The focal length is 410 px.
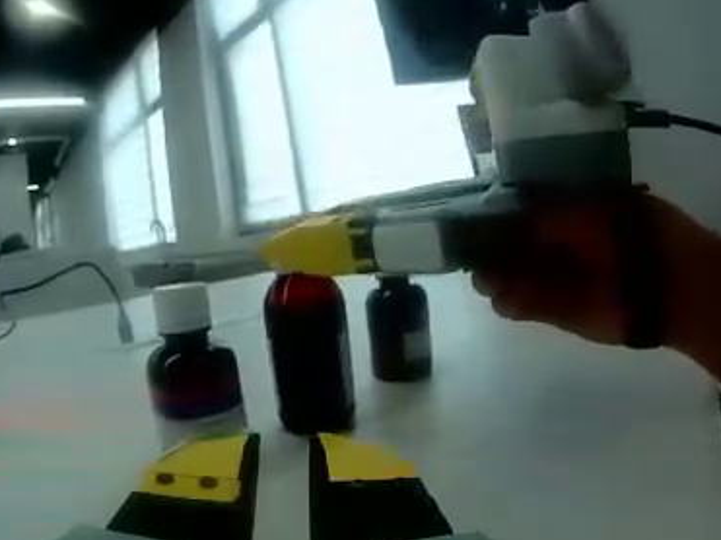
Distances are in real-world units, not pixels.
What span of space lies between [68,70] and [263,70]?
91.41 inches

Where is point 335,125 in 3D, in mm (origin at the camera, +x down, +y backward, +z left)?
(-623, -1696, 93)

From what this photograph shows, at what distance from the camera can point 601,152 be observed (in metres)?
0.145

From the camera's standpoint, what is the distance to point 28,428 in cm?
22.5

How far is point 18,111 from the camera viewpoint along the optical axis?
2672mm

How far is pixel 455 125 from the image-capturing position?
1387 millimetres

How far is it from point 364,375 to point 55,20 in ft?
11.106

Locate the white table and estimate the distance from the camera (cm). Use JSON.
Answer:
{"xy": [552, 449], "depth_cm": 17.9}

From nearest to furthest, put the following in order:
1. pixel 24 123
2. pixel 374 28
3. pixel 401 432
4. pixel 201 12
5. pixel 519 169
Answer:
pixel 519 169, pixel 401 432, pixel 374 28, pixel 201 12, pixel 24 123

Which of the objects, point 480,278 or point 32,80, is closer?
point 480,278

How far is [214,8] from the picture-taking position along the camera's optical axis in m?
2.019

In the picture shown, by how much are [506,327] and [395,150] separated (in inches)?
49.50

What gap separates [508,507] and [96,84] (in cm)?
430.3

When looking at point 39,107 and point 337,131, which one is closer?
point 337,131

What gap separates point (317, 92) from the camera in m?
1.716

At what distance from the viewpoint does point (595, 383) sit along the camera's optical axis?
23.8 cm

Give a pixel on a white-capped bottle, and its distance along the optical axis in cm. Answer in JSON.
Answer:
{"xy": [193, 371], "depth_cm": 17.6}

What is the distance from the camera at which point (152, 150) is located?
264.0 cm

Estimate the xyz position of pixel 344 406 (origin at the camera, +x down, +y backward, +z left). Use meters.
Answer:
(0.082, -0.236, 0.007)
